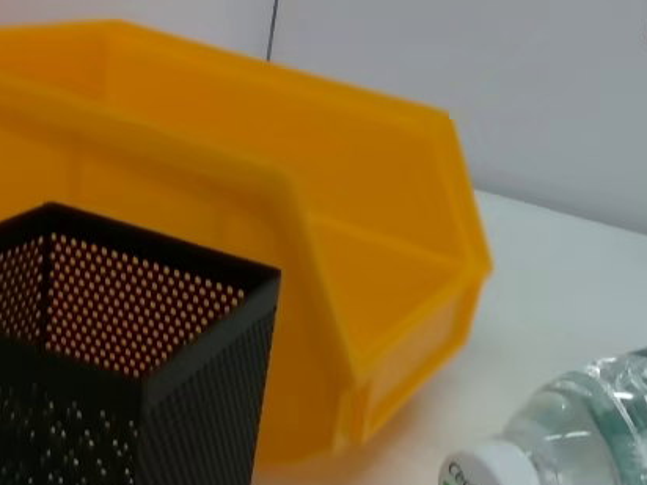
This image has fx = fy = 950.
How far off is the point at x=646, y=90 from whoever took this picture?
0.698 metres
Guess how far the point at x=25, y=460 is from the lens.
0.201 metres
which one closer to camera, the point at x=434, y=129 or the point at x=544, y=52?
the point at x=434, y=129
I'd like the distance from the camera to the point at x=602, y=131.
0.714 metres
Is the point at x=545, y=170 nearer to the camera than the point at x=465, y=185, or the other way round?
the point at x=465, y=185
